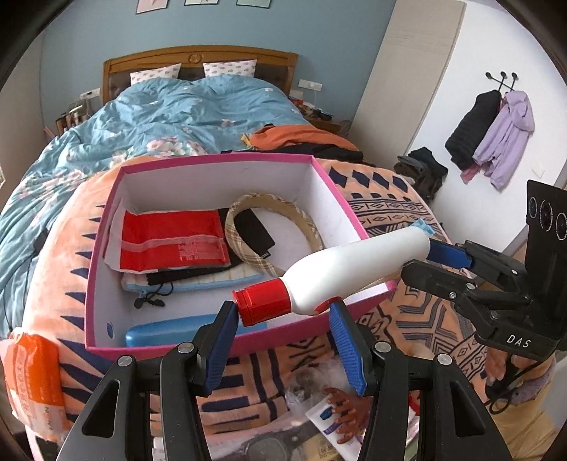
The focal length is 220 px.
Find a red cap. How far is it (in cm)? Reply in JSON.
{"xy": [262, 301], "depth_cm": 11.6}
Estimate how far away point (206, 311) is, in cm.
24.5
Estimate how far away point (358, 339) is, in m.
0.08
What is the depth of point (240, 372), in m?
0.22
